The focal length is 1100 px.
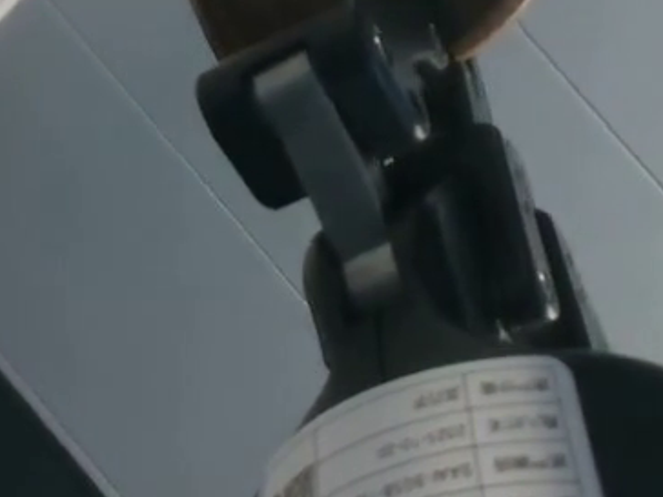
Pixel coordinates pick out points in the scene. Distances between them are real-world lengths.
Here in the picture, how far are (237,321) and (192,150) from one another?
11.7cm

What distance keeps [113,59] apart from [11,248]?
154 millimetres

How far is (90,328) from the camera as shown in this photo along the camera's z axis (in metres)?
0.75

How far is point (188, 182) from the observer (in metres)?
0.70

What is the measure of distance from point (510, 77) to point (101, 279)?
300 mm

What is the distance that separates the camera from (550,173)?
2.318ft

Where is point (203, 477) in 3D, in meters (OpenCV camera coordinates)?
(-0.088, 0.157, 0.765)

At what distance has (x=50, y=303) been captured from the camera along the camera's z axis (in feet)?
2.47

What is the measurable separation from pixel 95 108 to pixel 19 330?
171 millimetres

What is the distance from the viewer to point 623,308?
716 millimetres

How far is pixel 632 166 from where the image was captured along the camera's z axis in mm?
692

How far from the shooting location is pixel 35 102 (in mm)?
710

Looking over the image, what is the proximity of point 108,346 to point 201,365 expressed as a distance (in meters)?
0.07

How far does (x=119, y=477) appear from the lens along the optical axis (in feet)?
2.55

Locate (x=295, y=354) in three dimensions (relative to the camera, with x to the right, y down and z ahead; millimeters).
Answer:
(-23, 69, 723)

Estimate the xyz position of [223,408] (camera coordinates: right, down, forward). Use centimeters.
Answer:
(-7.3, 10.8, 74.7)

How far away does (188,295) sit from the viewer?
28.69 inches

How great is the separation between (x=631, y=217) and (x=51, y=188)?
37.3 cm
